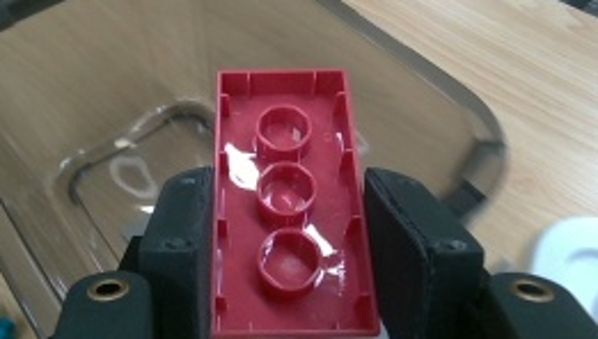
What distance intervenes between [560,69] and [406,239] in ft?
1.179

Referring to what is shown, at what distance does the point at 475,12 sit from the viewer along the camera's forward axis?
424 millimetres

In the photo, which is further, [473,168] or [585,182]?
[585,182]

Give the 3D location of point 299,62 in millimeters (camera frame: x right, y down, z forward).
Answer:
(-1, -54, 257)

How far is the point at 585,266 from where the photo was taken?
284mm

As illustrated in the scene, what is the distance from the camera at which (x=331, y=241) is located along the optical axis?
107mm

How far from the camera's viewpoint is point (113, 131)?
336mm

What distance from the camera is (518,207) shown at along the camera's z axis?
0.313m

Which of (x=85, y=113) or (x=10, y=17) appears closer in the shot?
(x=10, y=17)

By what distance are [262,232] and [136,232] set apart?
20.1 centimetres

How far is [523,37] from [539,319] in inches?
15.35

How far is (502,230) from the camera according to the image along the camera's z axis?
303 millimetres

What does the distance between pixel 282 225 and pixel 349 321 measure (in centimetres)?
2.4

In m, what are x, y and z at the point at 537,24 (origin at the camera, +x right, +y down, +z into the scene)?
(0.188, -0.116, 0.418)

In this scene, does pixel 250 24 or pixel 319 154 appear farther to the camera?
pixel 250 24

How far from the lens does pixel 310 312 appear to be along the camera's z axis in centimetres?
9.6

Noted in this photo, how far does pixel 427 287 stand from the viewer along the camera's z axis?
0.075 metres

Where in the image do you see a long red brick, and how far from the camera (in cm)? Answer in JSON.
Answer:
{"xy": [287, 188], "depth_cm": 11.8}
